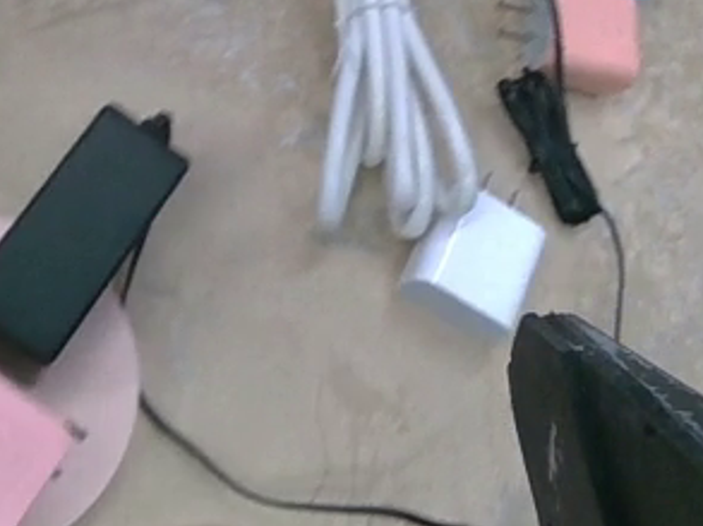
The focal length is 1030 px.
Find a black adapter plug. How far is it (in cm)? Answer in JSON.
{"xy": [77, 231], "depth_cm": 27.2}
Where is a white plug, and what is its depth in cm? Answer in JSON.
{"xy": [473, 263], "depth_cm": 36.5}
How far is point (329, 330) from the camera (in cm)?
36.8
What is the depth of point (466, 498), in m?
0.367
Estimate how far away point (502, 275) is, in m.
0.366
